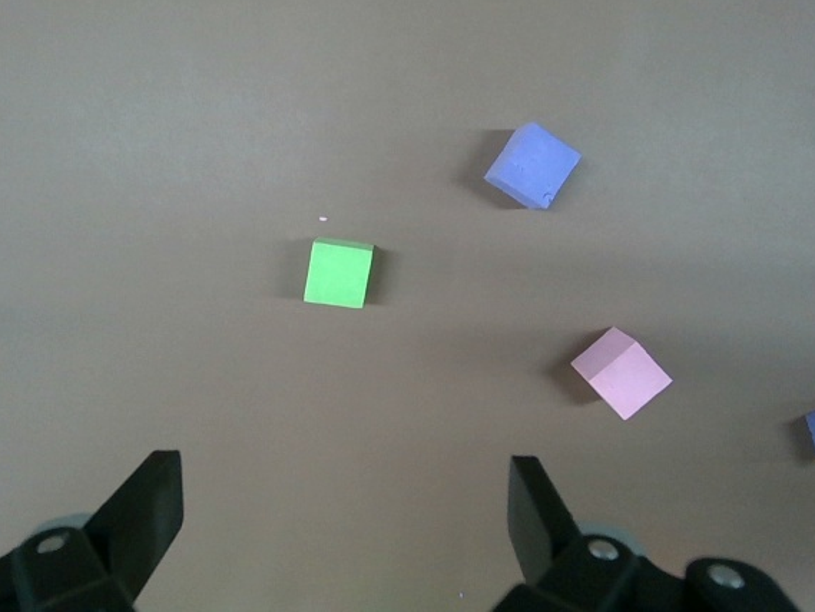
Sweeping the gripper from the image's left edge toward its right edge, which object does it meet first, the purple block near (537, 161) or the green cube near (340, 264)?
[a] the green cube
[b] the purple block
-> a
Which way would a fan aimed from the green cube near (340, 264) at the purple block near (537, 161) push the air, right or left as seen by the camera?
[a] left
[b] right
-> b
Turn this picture through a half turn: is the pink block near (616, 367) then on the left or right of it?
[a] right
[b] left
-> b
